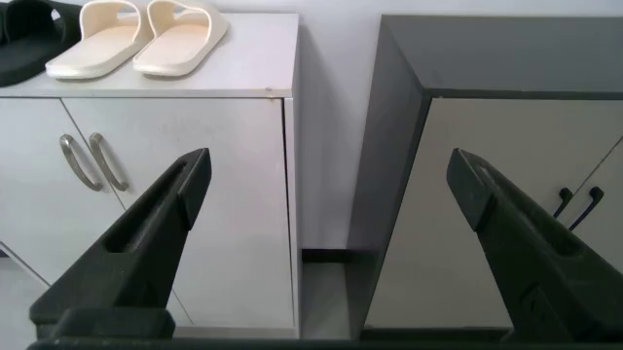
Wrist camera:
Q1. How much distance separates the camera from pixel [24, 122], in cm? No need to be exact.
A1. 37 centimetres

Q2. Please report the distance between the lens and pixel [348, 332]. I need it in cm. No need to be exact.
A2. 87 centimetres

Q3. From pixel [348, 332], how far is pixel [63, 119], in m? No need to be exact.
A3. 0.81 metres

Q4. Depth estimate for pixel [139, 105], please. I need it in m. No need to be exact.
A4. 0.37 metres

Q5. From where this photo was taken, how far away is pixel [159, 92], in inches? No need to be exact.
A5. 14 inches

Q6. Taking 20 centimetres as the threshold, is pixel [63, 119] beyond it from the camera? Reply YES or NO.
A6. YES

